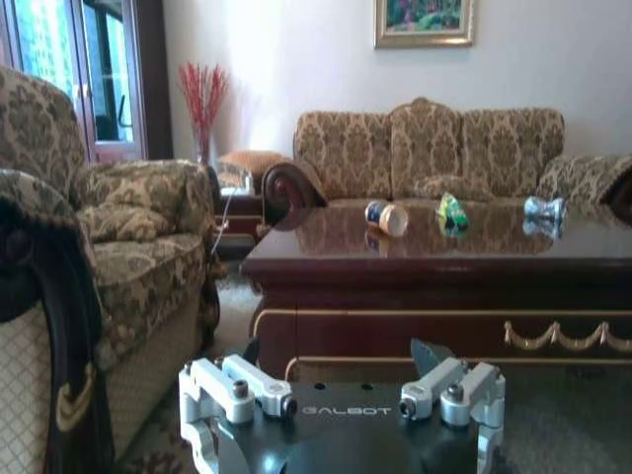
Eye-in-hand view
**Of the point at (149, 352) and the point at (42, 29), which lies nearer to the camera?**
the point at (149, 352)

**How far apart are the point at (495, 32) and the point at (555, 122) in real space, point to point?**
0.75 m

**At what distance from the camera does the point at (555, 122) appear?**
2.42 m

**What's the distance from my viewpoint to the point at (495, 32)?**
2.66 m

**Would you say the point at (588, 263) or the point at (202, 243) is farther from the camera?**
the point at (202, 243)

**How far is the point at (202, 243) from the point at (42, 29)?**
2.33 m

